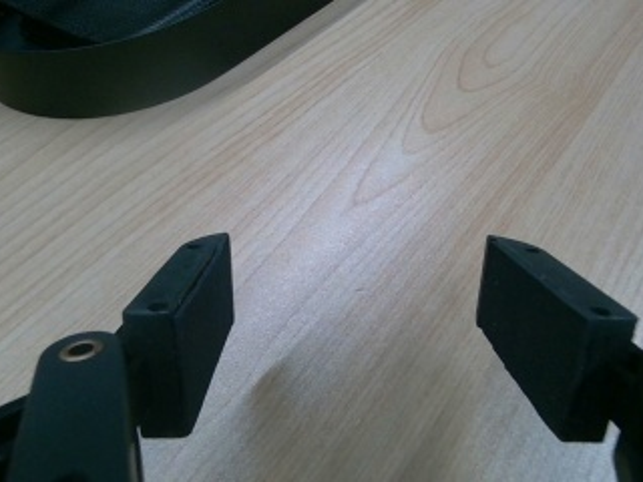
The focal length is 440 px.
closer to viewer the point at (x=471, y=454) vs the point at (x=308, y=171) ... the point at (x=471, y=454)
estimated depth of the point at (x=595, y=434) ... 7 centimeters
the point at (x=386, y=450) depth ... 11 centimeters
the point at (x=571, y=173) distance to camera ... 15 centimeters
camera depth of the point at (x=487, y=175) ... 15 centimeters
distance between the point at (x=471, y=454) and the point at (x=386, y=450) ... 2 centimeters
range to the point at (x=609, y=404) ... 7 centimeters
3D dist the point at (x=487, y=175) to the point at (x=595, y=434) ... 10 centimeters
